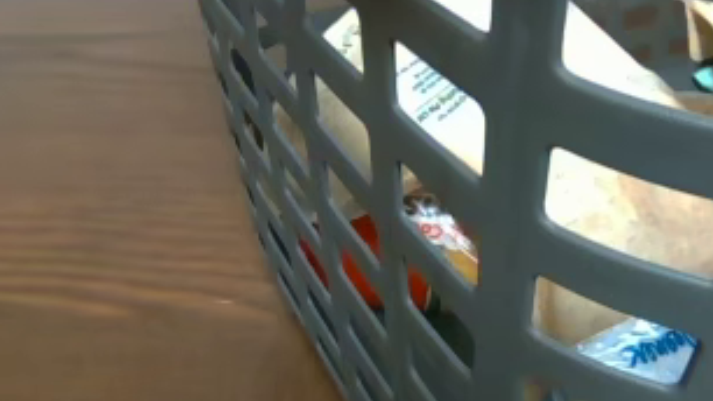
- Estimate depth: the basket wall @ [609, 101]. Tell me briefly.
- The basket wall @ [609, 101] sits 3.2 inches from the camera.
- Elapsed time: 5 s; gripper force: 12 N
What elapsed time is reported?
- The reported elapsed time is 5 s.
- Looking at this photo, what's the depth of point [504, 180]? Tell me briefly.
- The camera sees point [504, 180] at a depth of 3.9 inches.
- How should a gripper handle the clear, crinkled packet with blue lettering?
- It should grasp the packet gently, as thin packaging may crumple or tear.
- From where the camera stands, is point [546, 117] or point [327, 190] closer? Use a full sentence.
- When point [546, 117] and point [327, 190] are compared by distance to the camera, the closer is point [546, 117].
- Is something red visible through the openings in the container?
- Yes, something red is visible through the openings.
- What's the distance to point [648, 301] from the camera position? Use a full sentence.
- The estimated depth of point [648, 301] from the camera is 3.8 inches.
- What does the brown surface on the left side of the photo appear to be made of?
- Wood or wood-effect laminate
